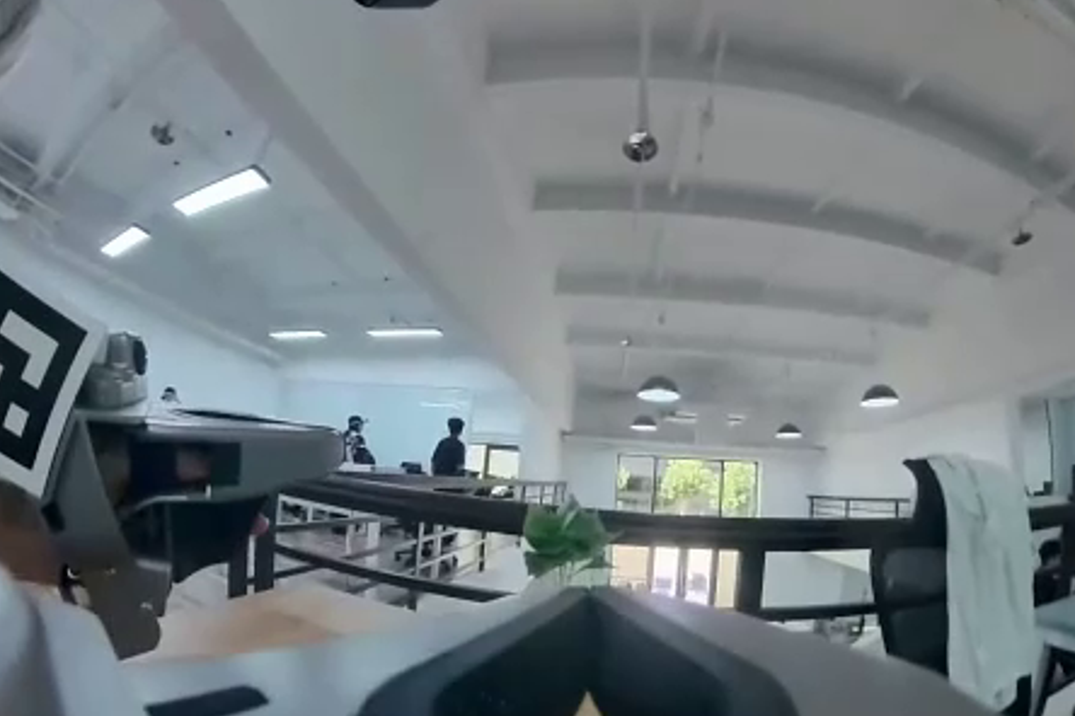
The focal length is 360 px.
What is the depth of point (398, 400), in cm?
584.8
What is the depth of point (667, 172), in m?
2.920
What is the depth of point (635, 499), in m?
6.510
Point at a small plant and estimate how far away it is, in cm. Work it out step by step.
Location: (565, 538)
Opposite edges: (525, 550), (606, 534)
Apparent size = √((606 - 525)² + (550 - 534)²) = 83 px
Physical size ≈ 12.7 cm
Depth = focal length · physical size / apparent size = 360 · 12.7 / 83 = 55.1 cm
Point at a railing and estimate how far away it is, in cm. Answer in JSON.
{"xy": [424, 509], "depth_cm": 89.2}
